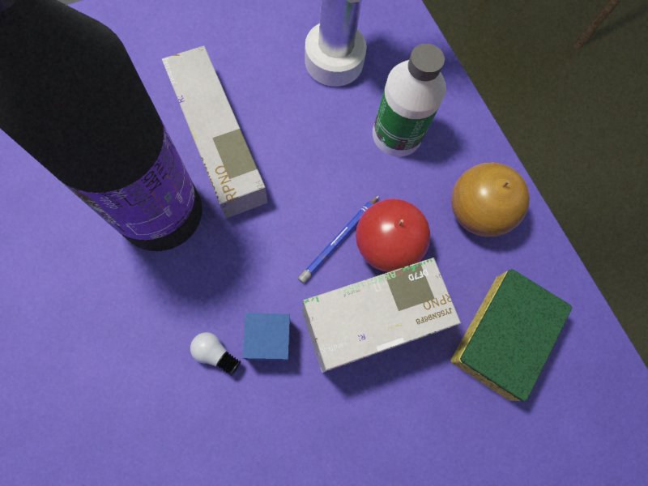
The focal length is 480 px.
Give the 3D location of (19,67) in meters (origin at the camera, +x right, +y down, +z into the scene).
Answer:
(-0.154, -0.089, 0.242)

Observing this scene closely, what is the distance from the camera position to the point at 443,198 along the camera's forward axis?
52.8cm

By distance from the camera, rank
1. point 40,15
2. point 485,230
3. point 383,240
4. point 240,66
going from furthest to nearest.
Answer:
point 240,66, point 485,230, point 383,240, point 40,15

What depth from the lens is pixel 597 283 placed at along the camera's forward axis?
4.747ft

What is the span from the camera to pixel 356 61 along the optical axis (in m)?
0.53

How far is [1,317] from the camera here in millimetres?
465

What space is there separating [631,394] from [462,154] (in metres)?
0.30

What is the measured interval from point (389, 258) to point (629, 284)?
4.367 feet

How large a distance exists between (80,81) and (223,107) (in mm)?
245

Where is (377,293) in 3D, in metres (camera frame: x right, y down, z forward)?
(0.047, 0.045, 0.421)

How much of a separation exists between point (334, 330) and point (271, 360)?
0.294ft

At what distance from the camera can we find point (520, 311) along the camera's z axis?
460 millimetres

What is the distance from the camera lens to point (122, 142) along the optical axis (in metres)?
0.31

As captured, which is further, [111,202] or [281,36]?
[281,36]

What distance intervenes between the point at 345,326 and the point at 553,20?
1777mm

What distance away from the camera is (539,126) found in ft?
5.24

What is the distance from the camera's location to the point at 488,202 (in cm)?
45.9

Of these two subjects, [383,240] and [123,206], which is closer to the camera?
[123,206]

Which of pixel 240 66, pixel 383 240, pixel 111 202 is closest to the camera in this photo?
pixel 111 202

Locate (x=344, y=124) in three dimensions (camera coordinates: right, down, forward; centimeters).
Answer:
(2.4, -13.6, 54.9)

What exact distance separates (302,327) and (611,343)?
31.8 centimetres

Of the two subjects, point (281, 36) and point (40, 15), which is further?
point (281, 36)

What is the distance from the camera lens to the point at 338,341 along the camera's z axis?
0.41 meters
